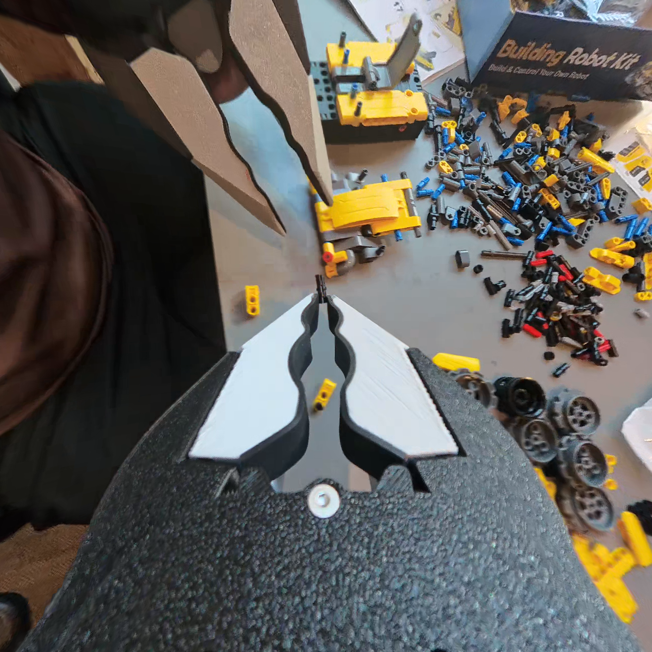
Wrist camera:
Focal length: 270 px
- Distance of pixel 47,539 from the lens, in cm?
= 71.4
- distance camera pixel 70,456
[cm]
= 24.5
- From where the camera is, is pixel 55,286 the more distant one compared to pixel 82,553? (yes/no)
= Yes.
